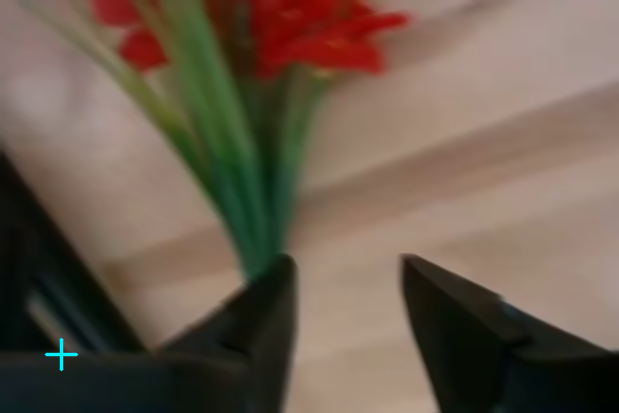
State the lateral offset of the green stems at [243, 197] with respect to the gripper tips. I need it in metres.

0.039 meters to the left

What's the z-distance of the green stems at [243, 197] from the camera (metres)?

0.153 meters

